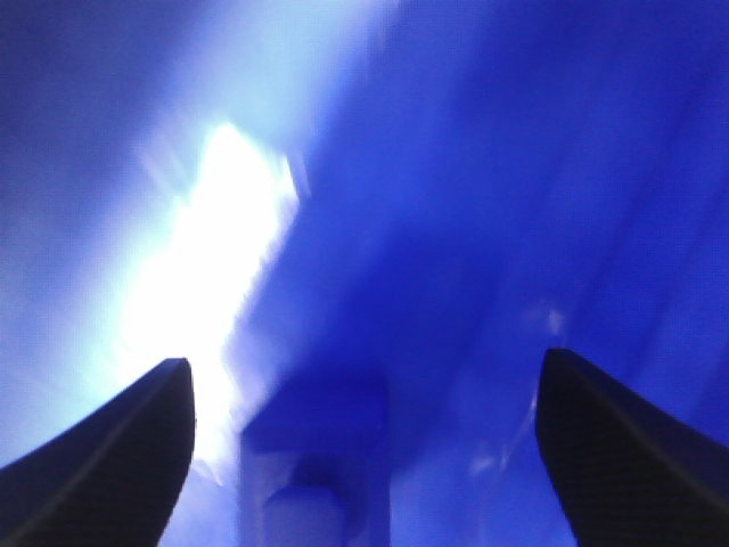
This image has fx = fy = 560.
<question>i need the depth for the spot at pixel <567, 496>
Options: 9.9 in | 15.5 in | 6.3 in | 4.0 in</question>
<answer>4.0 in</answer>
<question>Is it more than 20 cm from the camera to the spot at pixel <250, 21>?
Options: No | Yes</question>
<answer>Yes</answer>
